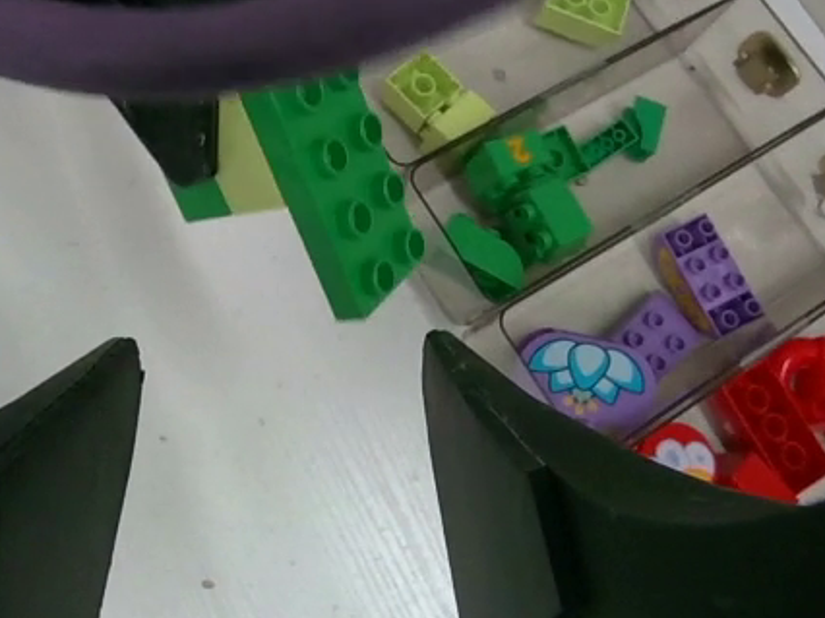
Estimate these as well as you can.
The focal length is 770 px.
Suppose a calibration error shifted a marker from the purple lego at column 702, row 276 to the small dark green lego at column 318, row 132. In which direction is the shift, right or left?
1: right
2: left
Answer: 2
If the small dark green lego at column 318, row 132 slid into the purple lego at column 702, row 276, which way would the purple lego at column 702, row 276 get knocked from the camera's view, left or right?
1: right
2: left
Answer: 1
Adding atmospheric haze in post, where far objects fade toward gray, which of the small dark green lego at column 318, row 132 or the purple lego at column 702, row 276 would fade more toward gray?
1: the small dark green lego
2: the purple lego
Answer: 2
